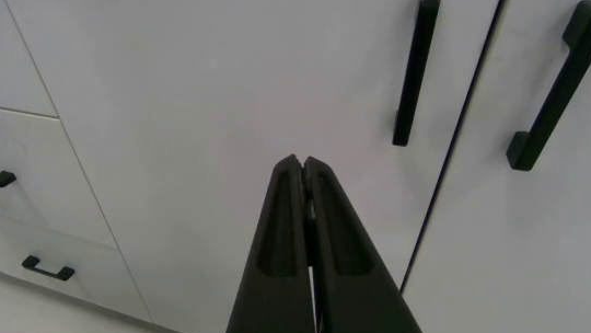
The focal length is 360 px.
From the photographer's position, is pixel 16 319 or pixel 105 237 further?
pixel 16 319

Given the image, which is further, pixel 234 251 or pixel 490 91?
pixel 234 251

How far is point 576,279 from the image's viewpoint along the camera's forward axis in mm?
280

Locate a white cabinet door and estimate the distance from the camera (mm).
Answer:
(203, 123), 292 mm

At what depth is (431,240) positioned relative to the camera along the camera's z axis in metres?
0.301

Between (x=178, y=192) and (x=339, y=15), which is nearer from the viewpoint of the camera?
(x=339, y=15)

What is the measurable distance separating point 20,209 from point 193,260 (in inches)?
10.69

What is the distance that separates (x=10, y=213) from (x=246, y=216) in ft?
1.287

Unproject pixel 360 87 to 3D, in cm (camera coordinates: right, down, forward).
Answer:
(4.3, -5.2, 24.0)

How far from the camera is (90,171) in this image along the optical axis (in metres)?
0.374

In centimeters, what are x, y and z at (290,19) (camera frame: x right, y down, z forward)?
(-0.3, -9.3, 22.6)

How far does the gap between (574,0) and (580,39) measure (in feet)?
0.069

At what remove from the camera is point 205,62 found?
25.8cm

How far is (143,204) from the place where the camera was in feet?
1.248

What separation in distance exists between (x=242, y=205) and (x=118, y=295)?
37.2 cm

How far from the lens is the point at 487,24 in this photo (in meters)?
0.201

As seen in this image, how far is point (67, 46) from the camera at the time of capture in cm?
28.4

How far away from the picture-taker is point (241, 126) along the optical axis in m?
0.283
